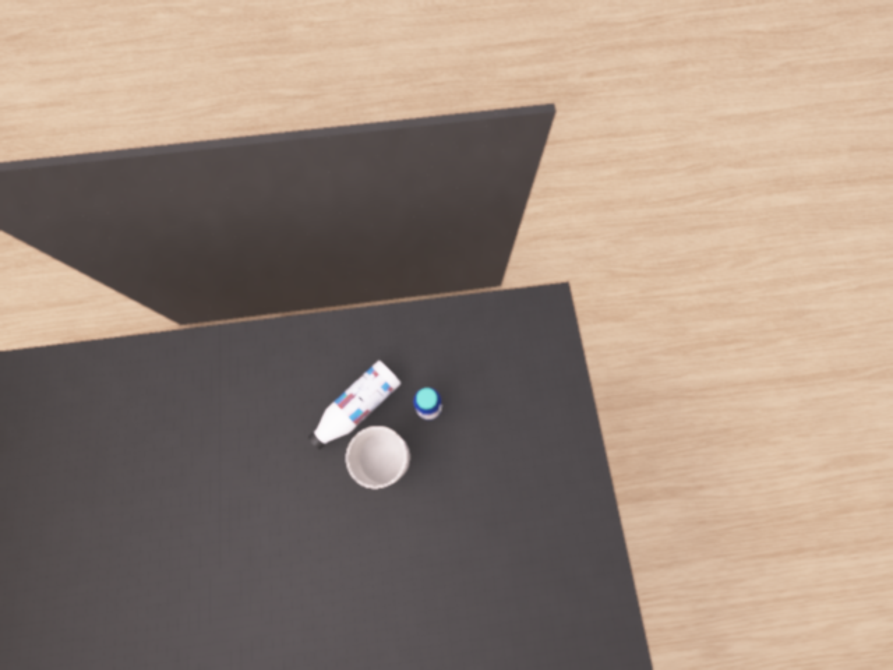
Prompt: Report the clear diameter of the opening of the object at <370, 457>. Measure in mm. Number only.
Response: 87

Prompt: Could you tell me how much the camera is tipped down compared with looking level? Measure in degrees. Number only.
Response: 74

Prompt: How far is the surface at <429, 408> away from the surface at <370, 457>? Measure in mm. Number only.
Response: 164

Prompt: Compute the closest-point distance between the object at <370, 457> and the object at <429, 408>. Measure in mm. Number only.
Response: 50

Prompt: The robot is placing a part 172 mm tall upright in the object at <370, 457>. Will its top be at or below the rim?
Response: Nope.

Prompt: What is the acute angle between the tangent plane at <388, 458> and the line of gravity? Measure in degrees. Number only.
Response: 90

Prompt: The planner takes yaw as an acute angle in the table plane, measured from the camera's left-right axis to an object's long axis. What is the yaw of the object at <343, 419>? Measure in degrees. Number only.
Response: 45

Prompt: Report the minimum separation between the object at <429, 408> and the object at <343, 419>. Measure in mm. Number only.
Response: 41

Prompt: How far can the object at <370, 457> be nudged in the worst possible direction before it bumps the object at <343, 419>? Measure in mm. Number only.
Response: 27

